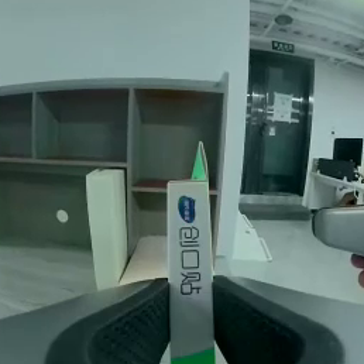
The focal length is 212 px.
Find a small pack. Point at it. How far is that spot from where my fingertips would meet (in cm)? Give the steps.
Where the fingertips would meet: at (198, 275), depth ~ 11.0 cm
Small pack: at (189, 256), depth ~ 10.9 cm
Ahead = object depth - fingertip depth = 10.9 - 11.0 = -0.1 cm
Right of the fingertips ~ -0.5 cm
Down from the fingertips ~ -1.2 cm
Straight-line distance = sqrt(ahead**2 + right**2 + down**2) = sqrt((-0.1)**2 + (-0.5)**2 + (-1.2)**2) = 1.3 cm
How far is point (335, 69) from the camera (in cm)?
319.5
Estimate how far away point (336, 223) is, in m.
0.112
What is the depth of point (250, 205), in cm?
345.0
